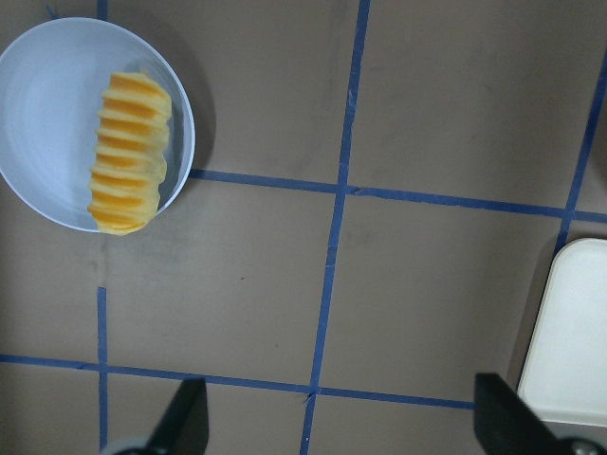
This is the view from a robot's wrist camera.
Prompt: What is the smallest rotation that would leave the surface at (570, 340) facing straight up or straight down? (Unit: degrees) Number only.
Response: 1

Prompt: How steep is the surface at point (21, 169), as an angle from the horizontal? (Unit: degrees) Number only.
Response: 44

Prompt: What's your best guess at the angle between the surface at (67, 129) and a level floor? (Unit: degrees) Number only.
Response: 1

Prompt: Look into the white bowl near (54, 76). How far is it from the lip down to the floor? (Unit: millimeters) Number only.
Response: 26

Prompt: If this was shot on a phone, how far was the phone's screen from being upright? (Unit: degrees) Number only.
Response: 74

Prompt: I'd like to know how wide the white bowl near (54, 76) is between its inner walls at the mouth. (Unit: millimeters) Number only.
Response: 193

